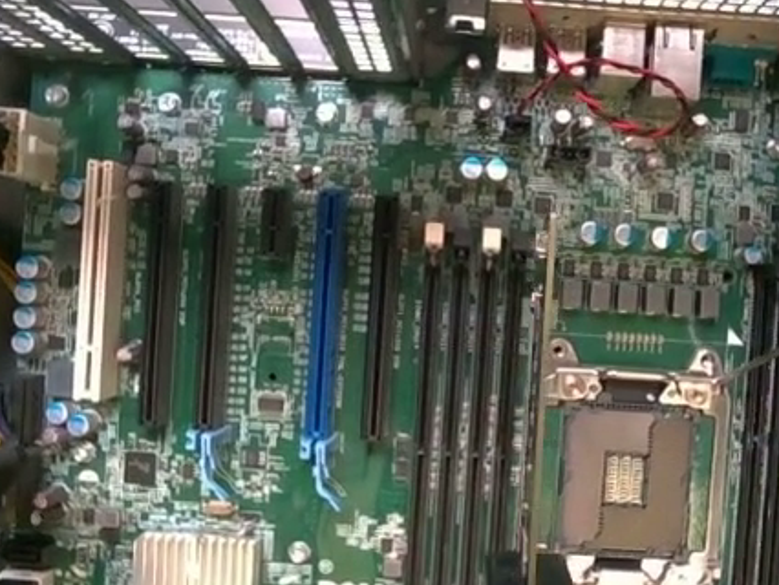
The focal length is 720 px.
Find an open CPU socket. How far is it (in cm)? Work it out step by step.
Location: (626, 478)
Opposite edges: (561, 494), (723, 504)
Size in pixels = sqrt((723 - 561)^2 + (504 - 494)^2) = 162 px
Real size ≈ 6.3 cm
Distance from the camera = focal length * real size / size in pixels = 720 * 6.3 / 162 = 28.0 cm
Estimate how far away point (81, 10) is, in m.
0.217
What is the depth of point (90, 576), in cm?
27.1
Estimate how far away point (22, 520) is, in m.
0.264
